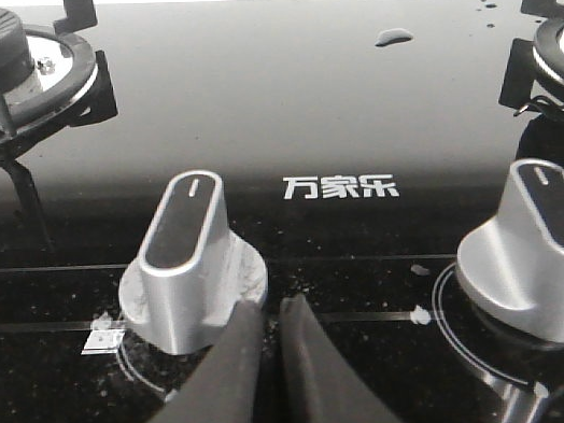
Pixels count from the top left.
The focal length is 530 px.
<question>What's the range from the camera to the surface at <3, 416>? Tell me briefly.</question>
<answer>About 5.7 in from the camera.</answer>
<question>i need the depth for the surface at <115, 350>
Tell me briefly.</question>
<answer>I'd estimate 6.3 in.</answer>
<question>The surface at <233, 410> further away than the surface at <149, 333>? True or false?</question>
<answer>False</answer>
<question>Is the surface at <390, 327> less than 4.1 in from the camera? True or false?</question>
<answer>False</answer>
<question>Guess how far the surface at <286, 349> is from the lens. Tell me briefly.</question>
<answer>It's roughly 3.7 in from the lens.</answer>
